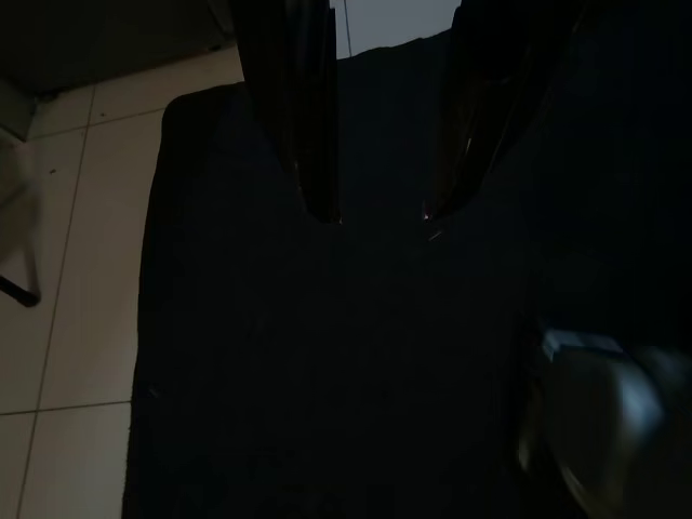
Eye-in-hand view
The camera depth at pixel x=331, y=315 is 53 centimeters.
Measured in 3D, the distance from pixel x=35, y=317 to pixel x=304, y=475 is 63 centimeters.
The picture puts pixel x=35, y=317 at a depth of 79 centimeters.
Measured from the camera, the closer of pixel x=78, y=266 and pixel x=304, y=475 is pixel x=304, y=475.
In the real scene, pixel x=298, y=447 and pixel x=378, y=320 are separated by 17 centimeters, point to point.
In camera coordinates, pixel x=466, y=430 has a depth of 45 centimeters.
